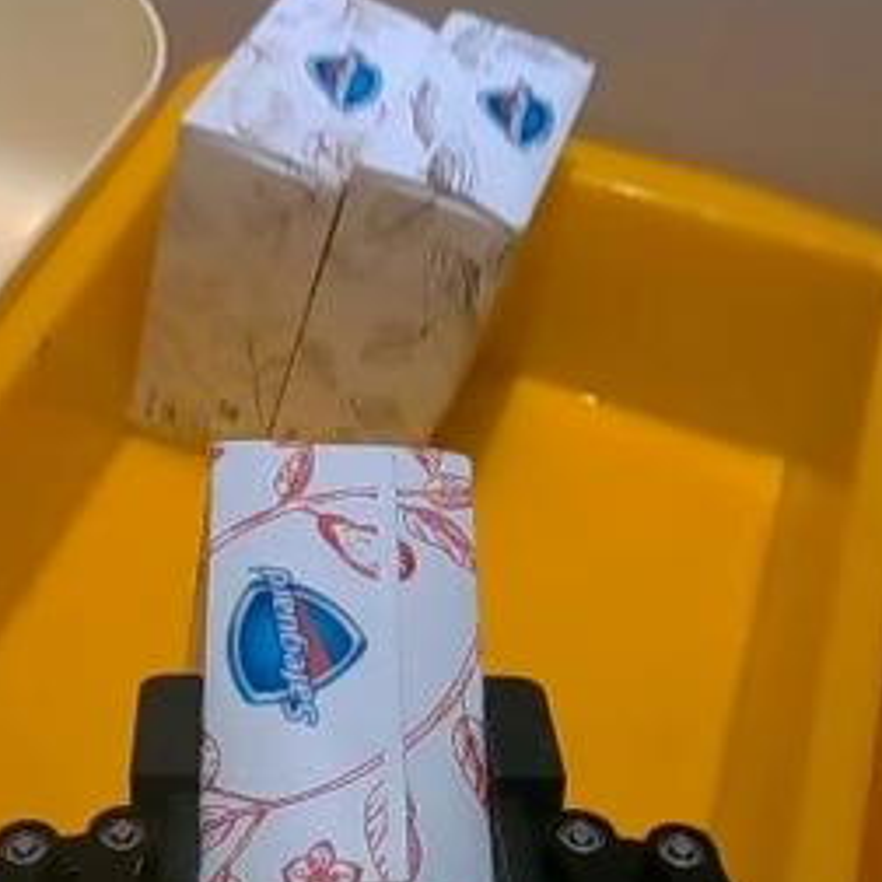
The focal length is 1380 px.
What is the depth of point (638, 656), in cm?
31.6
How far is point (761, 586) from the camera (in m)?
0.326
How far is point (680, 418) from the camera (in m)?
0.354
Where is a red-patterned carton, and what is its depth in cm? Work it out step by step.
Pixel: (341, 806)
Edge pixels: (205, 728), (481, 739)
Size in pixels = √((481 − 205)² + (739 − 728)²) = 276 px
Actual size ≈ 3.1 cm
Distance from the camera = focal length × actual size ÷ size in pixels = 1380 × 3.1 ÷ 276 = 15.5 cm
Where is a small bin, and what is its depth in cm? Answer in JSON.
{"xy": [691, 404], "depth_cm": 35.0}
